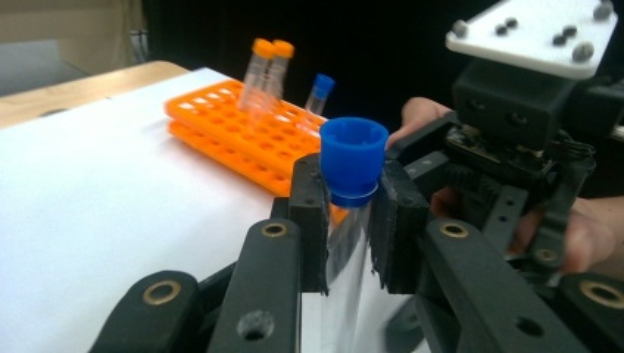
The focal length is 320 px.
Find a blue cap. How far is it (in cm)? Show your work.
Location: (345, 166)
Opposite edges: (353, 118), (353, 206)
Span in pixels = 206 - 118 = 88 px
True span ≈ 2.4 cm
Depth = focal length · true span / span in pixels = 320 · 2.4 / 88 = 8.7 cm
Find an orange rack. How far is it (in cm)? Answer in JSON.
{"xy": [258, 143], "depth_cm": 33.1}
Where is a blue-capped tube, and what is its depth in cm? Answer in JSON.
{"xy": [352, 197], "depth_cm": 8.6}
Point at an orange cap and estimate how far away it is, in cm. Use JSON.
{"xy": [262, 47], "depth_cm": 32.8}
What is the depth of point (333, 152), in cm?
8.1
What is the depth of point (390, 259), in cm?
8.0
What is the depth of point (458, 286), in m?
0.055
